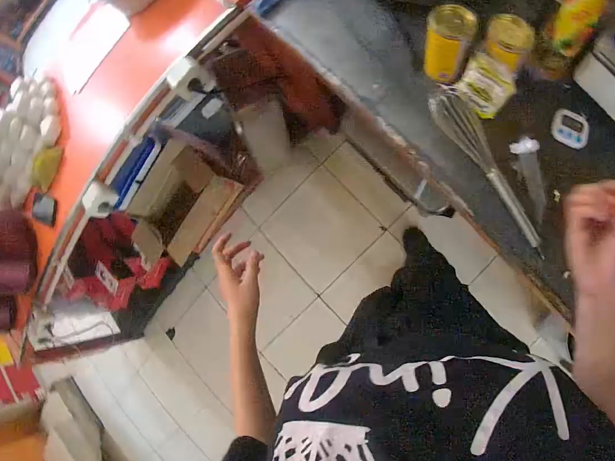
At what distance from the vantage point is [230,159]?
1.274 metres

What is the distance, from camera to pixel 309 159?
1401 mm

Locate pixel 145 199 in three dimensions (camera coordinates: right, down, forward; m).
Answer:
(-0.661, -0.113, 1.279)

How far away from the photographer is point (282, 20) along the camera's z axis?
0.686 metres

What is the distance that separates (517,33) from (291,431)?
0.548m

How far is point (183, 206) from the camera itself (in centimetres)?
130.6

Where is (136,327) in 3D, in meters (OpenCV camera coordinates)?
(-0.981, 0.538, 1.711)

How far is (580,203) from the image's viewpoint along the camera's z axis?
0.259 meters

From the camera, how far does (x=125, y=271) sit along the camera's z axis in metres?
1.381

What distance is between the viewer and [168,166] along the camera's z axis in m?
1.259

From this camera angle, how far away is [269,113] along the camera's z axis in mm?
1286

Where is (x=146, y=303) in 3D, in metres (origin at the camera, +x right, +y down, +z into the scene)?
(-0.825, 0.370, 1.582)

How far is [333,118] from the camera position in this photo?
4.275 feet
